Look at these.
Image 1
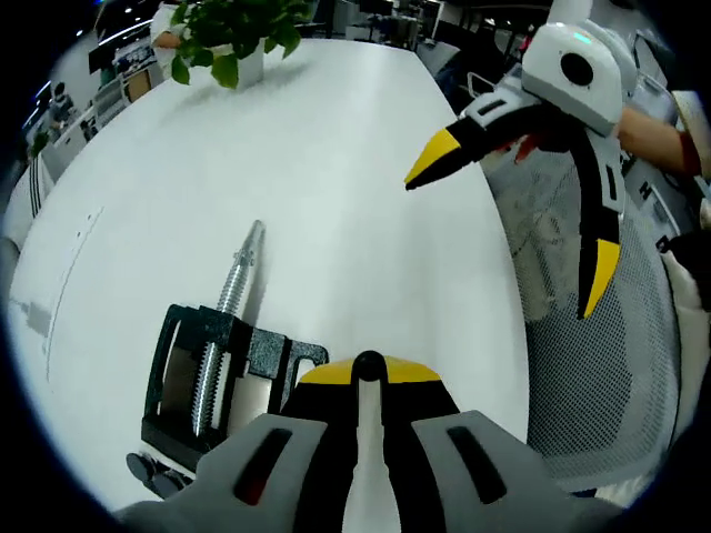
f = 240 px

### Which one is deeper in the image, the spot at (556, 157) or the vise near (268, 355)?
The spot at (556, 157)

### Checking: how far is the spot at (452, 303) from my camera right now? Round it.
19 centimetres

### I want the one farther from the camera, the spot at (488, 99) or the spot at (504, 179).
The spot at (504, 179)

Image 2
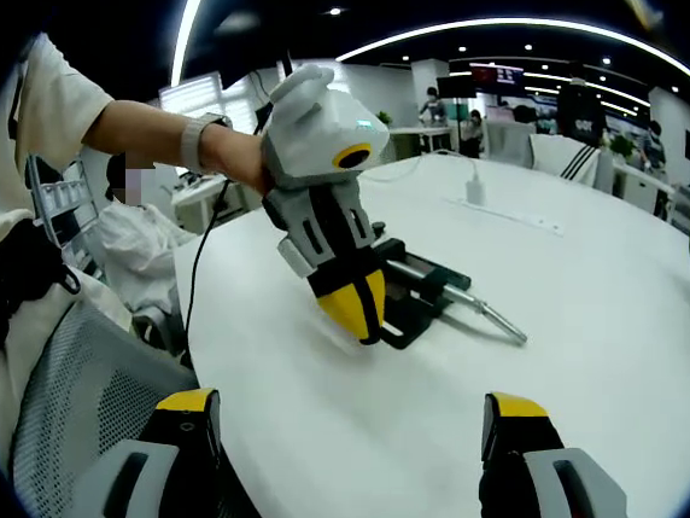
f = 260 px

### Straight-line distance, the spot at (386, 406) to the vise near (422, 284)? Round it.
12 centimetres

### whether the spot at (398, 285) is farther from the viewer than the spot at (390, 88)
No

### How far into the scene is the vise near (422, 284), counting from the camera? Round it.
25 centimetres

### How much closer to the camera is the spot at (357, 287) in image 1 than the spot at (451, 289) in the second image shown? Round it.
5 centimetres

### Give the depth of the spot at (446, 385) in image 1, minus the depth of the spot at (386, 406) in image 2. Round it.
-3 centimetres

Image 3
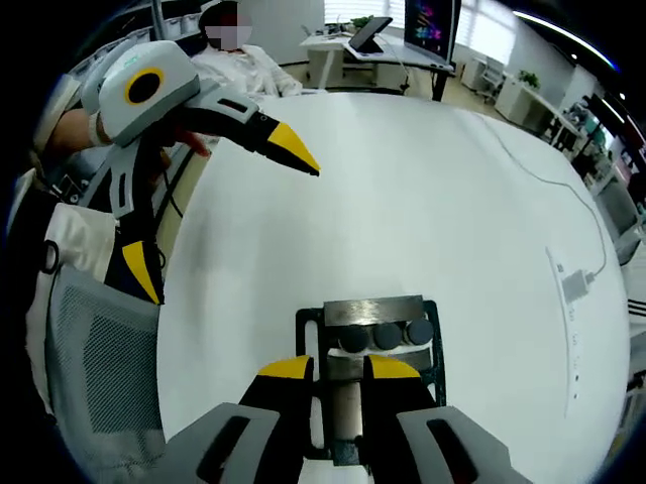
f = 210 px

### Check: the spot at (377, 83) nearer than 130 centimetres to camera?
No

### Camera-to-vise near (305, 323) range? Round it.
19 centimetres

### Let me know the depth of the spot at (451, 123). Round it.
36 centimetres

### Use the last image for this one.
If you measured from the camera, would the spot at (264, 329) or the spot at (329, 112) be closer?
The spot at (264, 329)

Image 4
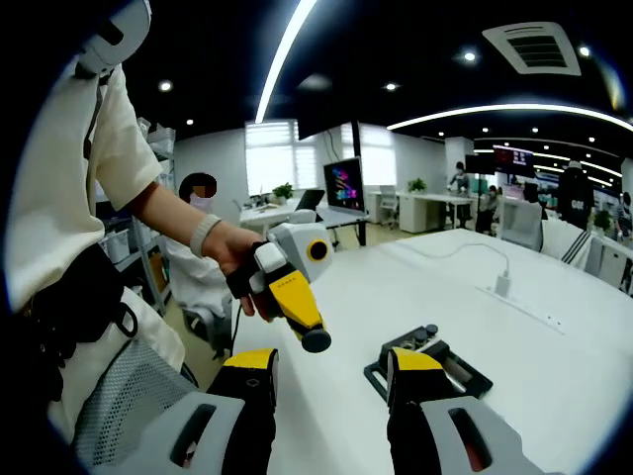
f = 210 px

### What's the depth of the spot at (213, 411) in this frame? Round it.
5 centimetres

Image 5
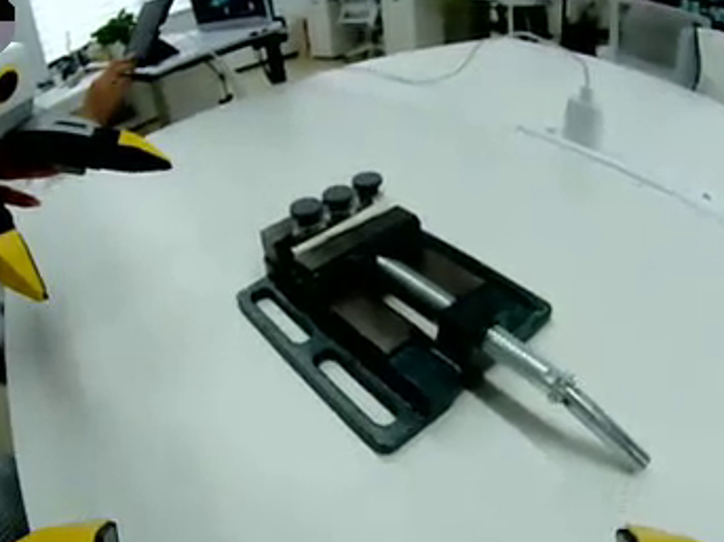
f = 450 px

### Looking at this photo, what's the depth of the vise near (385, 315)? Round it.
23 centimetres

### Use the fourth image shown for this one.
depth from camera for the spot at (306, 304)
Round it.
14 centimetres

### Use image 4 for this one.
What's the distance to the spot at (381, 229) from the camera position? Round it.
447 centimetres

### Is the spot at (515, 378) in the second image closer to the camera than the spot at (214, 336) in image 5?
Yes

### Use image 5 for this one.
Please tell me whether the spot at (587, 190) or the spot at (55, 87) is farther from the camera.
The spot at (55, 87)

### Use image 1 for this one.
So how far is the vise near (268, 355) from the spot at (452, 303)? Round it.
15 centimetres

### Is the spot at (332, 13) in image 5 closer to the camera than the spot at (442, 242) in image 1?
No

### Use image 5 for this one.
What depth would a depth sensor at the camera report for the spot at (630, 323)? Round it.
24 centimetres

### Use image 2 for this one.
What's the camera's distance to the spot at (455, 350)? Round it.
21 centimetres

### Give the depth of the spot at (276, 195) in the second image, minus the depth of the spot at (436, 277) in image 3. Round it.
-4 centimetres

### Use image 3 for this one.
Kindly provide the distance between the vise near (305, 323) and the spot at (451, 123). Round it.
49 centimetres

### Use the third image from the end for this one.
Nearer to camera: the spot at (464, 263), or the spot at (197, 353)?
The spot at (197, 353)

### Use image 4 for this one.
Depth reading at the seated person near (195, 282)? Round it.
76 centimetres

